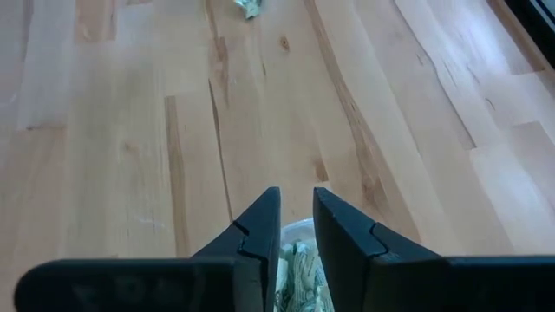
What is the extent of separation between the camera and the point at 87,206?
0.738 ft

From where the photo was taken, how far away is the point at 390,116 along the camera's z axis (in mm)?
268

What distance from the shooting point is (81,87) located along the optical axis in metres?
0.267

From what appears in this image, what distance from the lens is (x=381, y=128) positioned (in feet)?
0.861

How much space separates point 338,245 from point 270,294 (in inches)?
0.90

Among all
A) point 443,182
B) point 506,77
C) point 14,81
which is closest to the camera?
point 443,182

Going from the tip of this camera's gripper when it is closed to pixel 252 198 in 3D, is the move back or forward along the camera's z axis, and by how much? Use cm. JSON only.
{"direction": "forward", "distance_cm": 12.4}

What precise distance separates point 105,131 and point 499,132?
0.365 meters

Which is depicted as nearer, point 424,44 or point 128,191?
point 128,191

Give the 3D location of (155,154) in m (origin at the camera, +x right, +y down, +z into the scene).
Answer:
(-0.103, 0.000, 0.244)

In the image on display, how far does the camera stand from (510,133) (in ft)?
0.870

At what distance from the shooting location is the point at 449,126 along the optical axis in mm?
266

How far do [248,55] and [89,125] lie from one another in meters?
0.163

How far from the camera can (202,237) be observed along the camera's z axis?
0.220 meters

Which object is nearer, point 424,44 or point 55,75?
point 55,75

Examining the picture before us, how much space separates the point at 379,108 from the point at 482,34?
0.166 metres

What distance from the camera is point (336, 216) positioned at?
0.266ft

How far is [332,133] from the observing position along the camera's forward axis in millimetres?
258

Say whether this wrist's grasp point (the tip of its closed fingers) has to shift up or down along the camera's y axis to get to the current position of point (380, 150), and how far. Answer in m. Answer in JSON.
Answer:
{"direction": "up", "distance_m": 0.022}

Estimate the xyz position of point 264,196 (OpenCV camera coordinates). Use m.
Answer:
(-0.003, 0.014, 0.096)

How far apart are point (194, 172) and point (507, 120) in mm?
299

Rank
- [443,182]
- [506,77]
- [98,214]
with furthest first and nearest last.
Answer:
[506,77] → [443,182] → [98,214]

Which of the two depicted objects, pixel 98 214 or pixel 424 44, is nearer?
pixel 98 214

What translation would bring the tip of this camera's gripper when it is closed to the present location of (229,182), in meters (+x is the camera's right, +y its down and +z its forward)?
(-0.049, 0.005, 0.128)

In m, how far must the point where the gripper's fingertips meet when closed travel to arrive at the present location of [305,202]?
0.127

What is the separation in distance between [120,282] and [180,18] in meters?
0.328

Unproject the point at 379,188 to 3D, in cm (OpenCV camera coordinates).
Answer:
(8.9, 2.9, 24.0)
